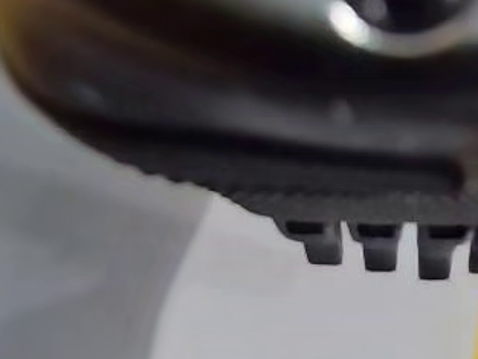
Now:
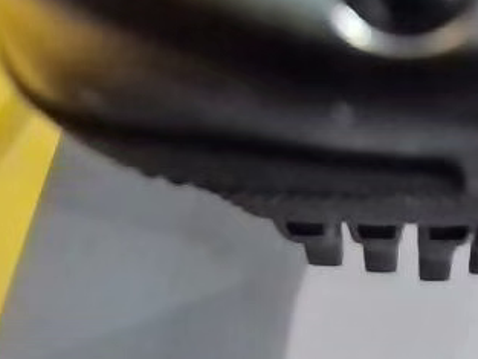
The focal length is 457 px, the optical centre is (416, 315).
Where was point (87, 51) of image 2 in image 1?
moved
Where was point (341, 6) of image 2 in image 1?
moved
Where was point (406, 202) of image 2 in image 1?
on the gripper
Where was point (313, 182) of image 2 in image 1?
on the gripper
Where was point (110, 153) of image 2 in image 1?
on the gripper
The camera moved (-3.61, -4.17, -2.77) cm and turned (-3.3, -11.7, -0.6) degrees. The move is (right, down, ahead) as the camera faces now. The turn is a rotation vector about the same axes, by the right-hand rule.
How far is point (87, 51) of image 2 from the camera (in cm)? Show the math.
In image 1: it moved, so can't triangulate
Estimated depth ≈ 4.7 cm
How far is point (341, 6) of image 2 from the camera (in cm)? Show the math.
In image 1: it moved, so can't triangulate
Estimated depth ≈ 4.6 cm
